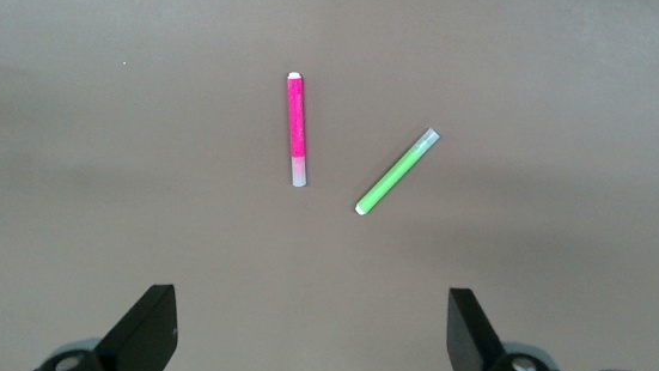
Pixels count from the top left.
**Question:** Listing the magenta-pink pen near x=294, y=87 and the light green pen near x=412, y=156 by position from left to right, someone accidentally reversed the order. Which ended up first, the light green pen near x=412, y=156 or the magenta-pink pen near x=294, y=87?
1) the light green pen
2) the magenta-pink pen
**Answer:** 1

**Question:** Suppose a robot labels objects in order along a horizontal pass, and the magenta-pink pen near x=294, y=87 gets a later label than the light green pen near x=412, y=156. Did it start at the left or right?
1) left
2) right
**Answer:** 2

